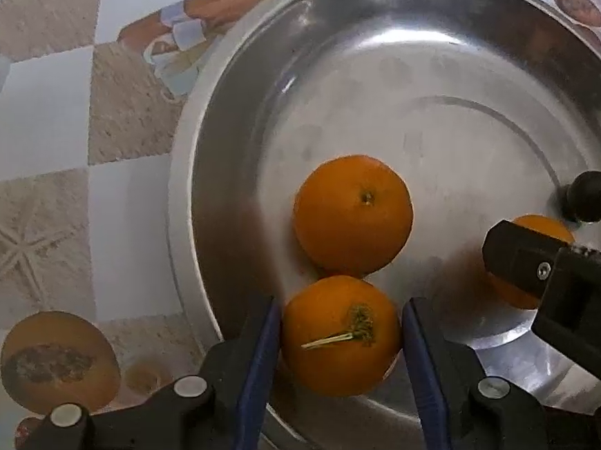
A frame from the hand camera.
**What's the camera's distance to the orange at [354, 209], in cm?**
13.0 cm.

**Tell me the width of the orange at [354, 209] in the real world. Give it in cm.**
3.8 cm.

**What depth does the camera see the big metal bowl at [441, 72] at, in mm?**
197 mm.

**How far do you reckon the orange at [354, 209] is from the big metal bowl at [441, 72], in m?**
0.104 m.

